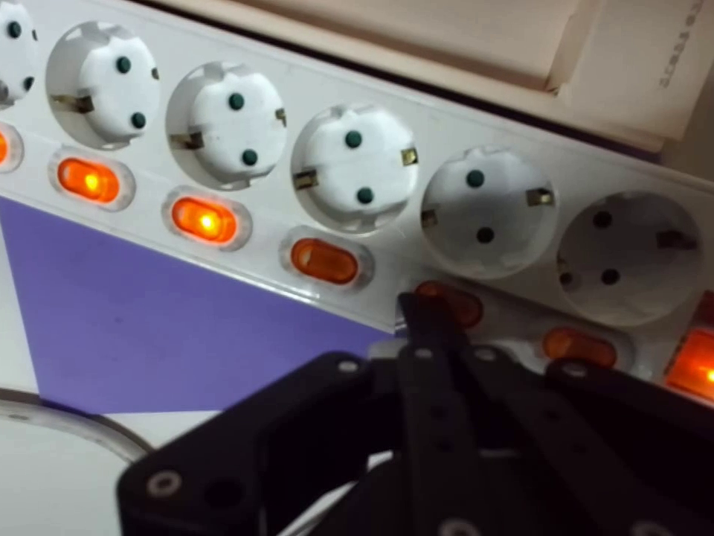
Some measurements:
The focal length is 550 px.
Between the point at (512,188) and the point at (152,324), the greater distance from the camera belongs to the point at (152,324).
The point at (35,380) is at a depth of 238 mm.
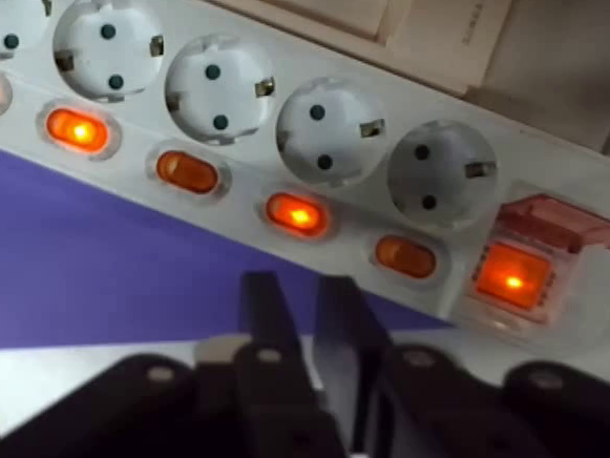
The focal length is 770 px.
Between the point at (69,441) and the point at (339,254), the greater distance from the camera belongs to the point at (339,254).
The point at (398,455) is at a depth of 128 mm.
